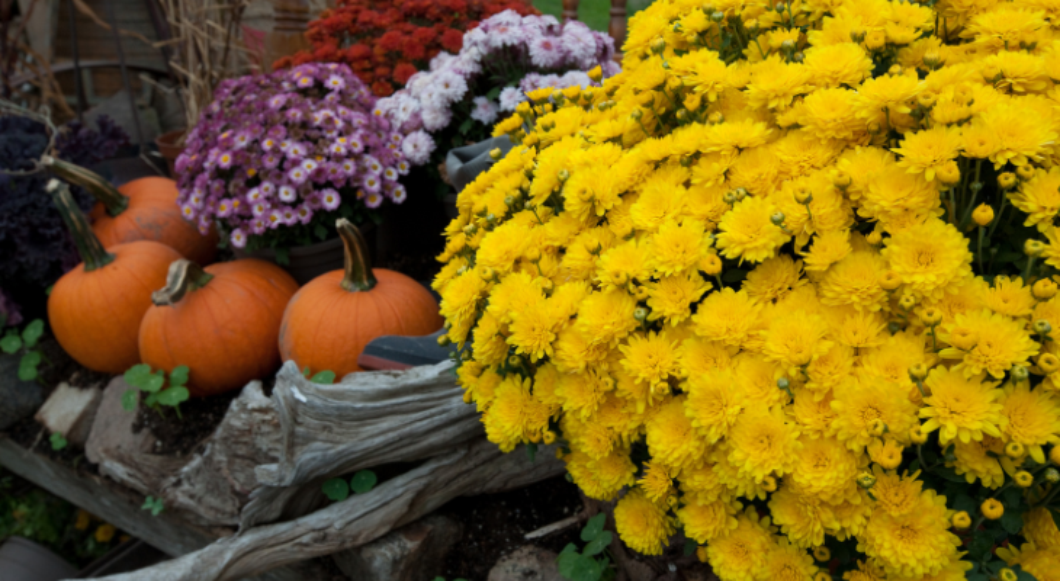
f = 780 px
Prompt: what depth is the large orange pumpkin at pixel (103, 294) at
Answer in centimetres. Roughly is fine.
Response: 111

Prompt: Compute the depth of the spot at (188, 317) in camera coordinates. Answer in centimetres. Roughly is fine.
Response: 105

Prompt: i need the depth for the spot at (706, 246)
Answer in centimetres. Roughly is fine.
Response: 51

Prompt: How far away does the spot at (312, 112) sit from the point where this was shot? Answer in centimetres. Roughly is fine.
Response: 109

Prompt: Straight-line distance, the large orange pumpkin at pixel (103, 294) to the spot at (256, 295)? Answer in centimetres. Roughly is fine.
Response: 23

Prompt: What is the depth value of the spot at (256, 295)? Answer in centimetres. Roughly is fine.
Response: 109

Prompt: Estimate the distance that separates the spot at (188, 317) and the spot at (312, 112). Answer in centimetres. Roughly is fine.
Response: 33

